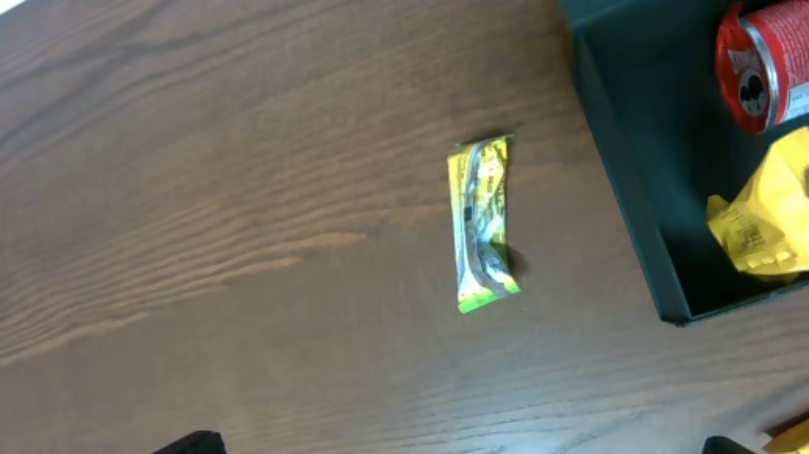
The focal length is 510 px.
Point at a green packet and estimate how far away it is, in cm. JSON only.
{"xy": [478, 161], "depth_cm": 35.1}
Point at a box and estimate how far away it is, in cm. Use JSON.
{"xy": [677, 150], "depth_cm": 34.6}
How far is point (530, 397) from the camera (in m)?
0.366
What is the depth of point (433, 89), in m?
0.395
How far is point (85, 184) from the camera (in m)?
0.478
